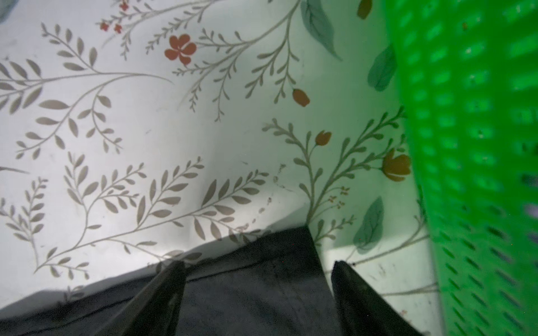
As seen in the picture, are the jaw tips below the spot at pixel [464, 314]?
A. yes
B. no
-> B
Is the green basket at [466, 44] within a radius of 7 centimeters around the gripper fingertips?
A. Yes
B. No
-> B
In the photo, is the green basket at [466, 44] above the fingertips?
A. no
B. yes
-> B
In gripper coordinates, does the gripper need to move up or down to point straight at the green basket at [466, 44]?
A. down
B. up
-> B
